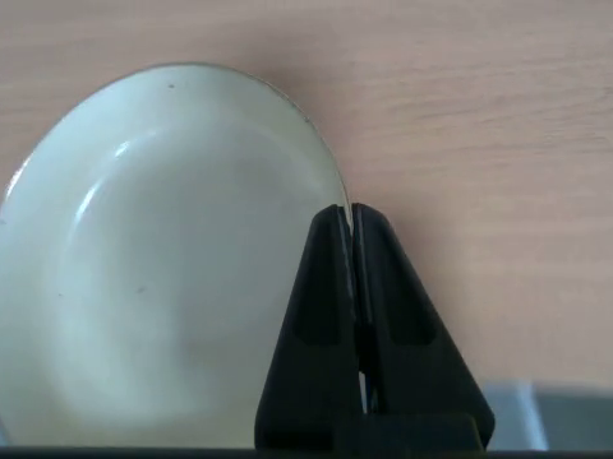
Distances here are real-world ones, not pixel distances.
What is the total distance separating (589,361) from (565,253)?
44 mm

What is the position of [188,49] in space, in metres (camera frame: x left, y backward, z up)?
(0.079, -0.277, 0.120)

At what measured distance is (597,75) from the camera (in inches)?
7.88

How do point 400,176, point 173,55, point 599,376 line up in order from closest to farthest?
point 599,376, point 400,176, point 173,55

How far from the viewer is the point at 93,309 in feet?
0.648

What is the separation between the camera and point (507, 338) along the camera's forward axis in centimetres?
16.7

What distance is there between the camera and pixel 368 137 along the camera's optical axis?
0.715 ft

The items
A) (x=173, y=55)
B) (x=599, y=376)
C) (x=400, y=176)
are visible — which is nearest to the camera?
(x=599, y=376)

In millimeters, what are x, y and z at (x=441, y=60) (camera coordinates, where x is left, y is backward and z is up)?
(-73, -225, 92)

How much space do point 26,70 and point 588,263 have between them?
1.239ft

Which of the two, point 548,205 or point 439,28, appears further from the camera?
point 439,28

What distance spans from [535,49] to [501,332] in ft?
0.490

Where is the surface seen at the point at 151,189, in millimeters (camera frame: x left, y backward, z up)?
(76, -204, 20)

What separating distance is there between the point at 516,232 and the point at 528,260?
0.044 feet

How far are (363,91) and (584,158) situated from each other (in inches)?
4.49

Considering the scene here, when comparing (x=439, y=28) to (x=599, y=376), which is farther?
(x=439, y=28)

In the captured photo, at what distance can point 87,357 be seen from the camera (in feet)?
0.620

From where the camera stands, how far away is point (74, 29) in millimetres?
316

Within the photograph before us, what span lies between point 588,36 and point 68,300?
290mm

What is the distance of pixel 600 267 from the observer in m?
0.169

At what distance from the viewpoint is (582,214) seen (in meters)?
0.178

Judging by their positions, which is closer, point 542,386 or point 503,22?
point 542,386

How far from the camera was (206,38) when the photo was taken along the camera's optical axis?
0.277 metres
